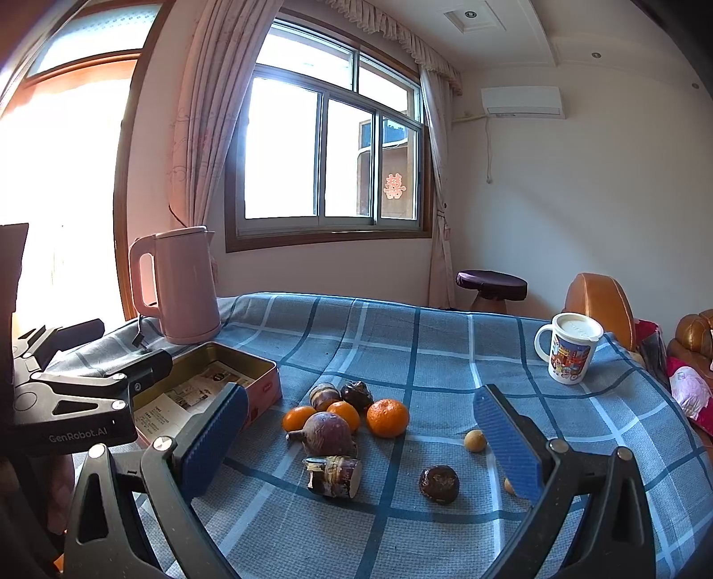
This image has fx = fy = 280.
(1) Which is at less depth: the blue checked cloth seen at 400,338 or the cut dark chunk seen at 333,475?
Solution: the cut dark chunk
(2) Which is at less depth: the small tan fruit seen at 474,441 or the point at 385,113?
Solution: the small tan fruit seen at 474,441
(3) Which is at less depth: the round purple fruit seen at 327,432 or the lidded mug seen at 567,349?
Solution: the round purple fruit
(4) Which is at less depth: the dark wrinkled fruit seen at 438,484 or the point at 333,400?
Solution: the dark wrinkled fruit seen at 438,484
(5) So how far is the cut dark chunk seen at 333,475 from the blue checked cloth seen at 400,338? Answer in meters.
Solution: 0.325 meters
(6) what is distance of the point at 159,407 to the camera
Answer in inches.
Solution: 11.1 inches
